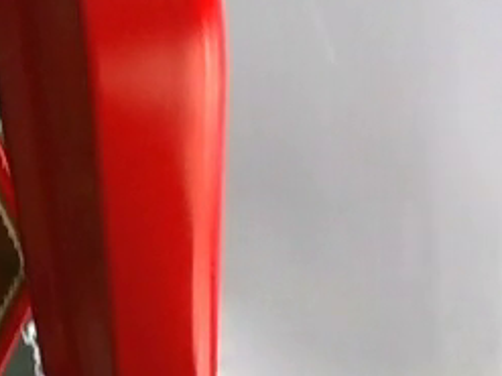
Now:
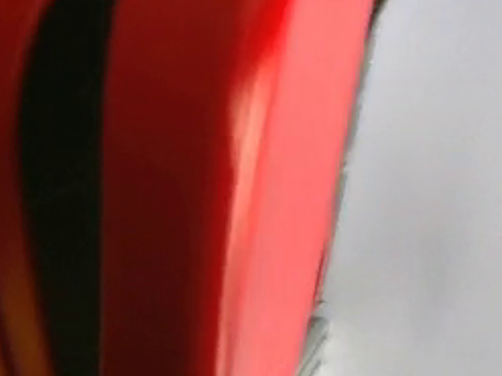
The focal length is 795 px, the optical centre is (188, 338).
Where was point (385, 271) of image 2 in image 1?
[248, 221]
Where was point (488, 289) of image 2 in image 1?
[345, 211]
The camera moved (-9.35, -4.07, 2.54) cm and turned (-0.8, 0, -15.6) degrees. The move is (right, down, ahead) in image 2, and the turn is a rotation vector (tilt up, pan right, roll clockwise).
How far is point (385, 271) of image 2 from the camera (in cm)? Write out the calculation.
Same point in image 1: (248, 221)
Lens distortion: small
Without the rotation = (248, 221) rotated by (0.8, 0, 15.6) degrees = (279, 230)
Shift in x = 279 - 385 = -106 px
Pixels from centre = 279 - 188 = 91 px
Depth = (focal length * move right - pixels from centre * move ahead) / shift = (795 * (-9.35) - 91 * 2.54) / (-106) = (-7433.25 - 231.14) / (-106) = -7664.39 / (-106) = 72.3 cm
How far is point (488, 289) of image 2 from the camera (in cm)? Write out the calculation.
Same point in image 1: (345, 211)
Lens distortion: small
Without the rotation = (345, 211) rotated by (0.8, 0, 15.6) degrees = (375, 247)
Shift in x = 375 - 488 = -113 px
Pixels from centre = 375 - 188 = 187 px
Depth = (focal length * move right - pixels from centre * move ahead) / shift = (795 * (-9.35) - 187 * 2.54) / (-113) = (-7433.25 - 474.98) / (-113) = -7908.23 / (-113) = 70.0 cm
